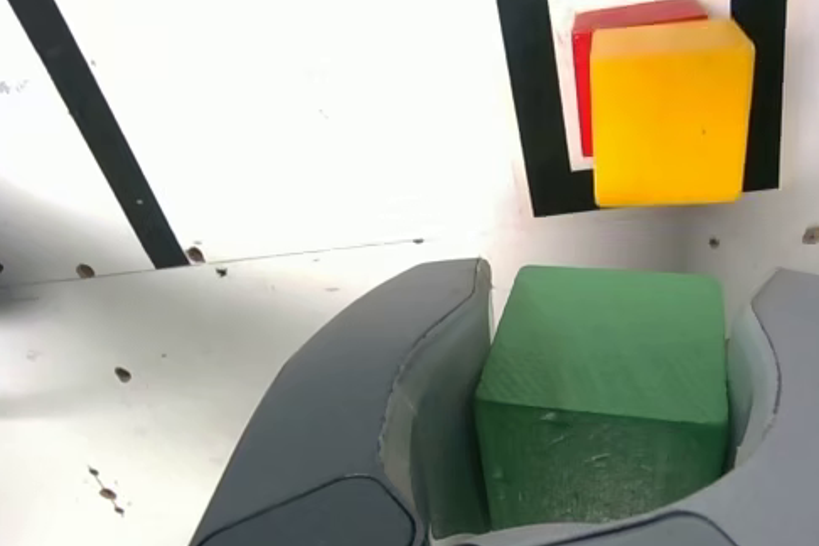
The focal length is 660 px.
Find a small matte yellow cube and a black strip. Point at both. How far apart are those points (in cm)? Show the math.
Small matte yellow cube: pixel (673, 81), depth ≈ 16.3 cm
Black strip: pixel (157, 245), depth ≈ 31.3 cm
Difference in the image plane ≈ 20.5 cm
Depth difference = 31.3 - 16.3 = 15.0 cm
Straight-line distance = √(difference in the image plane² + depth difference²) = √(20.5² + 15.0²) = 25.4 cm
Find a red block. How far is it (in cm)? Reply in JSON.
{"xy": [688, 5], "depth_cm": 21.6}
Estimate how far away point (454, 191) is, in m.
0.277
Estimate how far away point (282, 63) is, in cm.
25.6
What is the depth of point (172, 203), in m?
0.299
